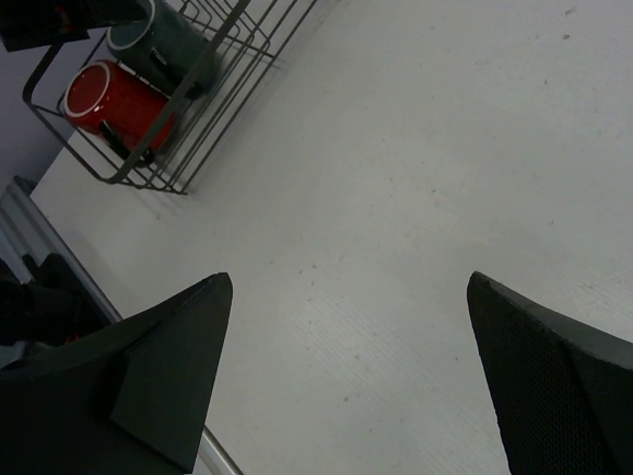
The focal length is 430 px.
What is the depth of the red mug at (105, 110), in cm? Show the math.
Physical size ~ 7.9 cm
Opposite edges: (91, 133), (130, 74)
Apparent size = sqrt((130 - 91)**2 + (133 - 74)**2) = 71 px
Distance = focal length * physical size / apparent size = 430 * 7.9 / 71 = 47.8 cm
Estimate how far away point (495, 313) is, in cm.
12.4
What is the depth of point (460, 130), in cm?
39.7
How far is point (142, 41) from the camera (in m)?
0.45
